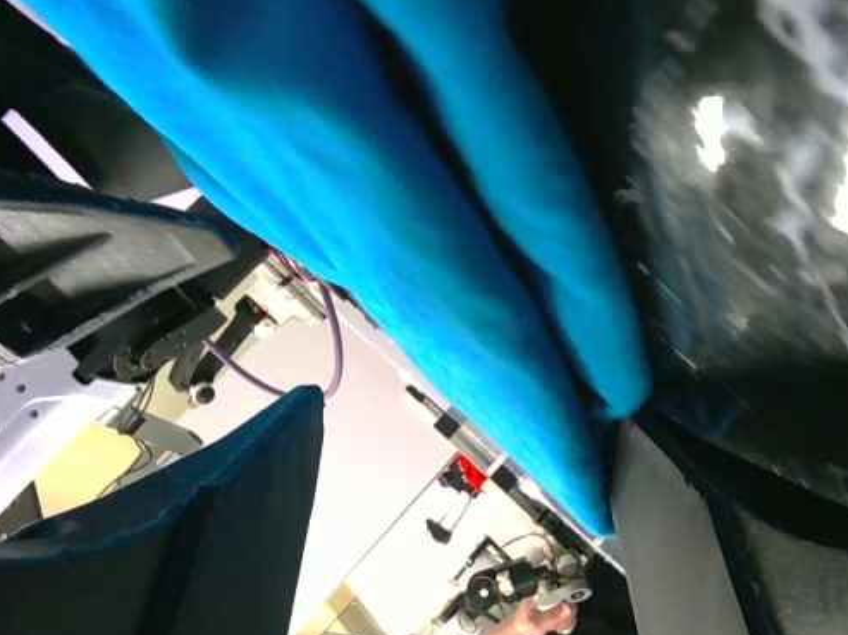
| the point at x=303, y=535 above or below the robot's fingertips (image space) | Below |
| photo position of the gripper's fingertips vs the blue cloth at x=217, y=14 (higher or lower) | Lower |
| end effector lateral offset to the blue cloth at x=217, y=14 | Left: 2.1 cm |
